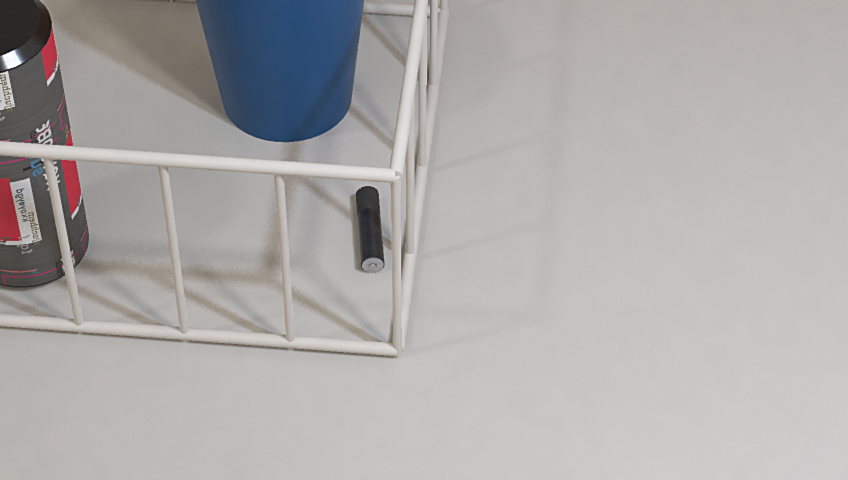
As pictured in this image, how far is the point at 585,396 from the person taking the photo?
854mm

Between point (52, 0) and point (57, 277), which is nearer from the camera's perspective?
point (57, 277)

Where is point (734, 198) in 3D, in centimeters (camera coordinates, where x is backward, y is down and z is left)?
(-93.2, -1.9, -14.2)

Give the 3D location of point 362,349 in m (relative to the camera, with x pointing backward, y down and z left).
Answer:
(-0.864, 0.046, 0.026)

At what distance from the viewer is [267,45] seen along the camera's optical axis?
35.47 inches

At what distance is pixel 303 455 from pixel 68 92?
247 mm

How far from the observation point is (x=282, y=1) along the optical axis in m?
0.878

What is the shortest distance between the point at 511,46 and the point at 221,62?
0.154 meters

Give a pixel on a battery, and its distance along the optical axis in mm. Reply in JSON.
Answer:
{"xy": [370, 229], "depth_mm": 904}

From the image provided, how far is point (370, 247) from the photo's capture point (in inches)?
35.30

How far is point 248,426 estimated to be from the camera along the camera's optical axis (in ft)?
2.766

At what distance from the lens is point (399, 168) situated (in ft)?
2.585

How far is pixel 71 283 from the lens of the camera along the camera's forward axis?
0.852 m

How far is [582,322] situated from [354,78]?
0.185 metres

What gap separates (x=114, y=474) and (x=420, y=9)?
22.9 cm

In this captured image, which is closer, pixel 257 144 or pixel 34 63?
pixel 34 63

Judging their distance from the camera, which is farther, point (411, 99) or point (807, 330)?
point (807, 330)

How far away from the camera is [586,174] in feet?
3.091
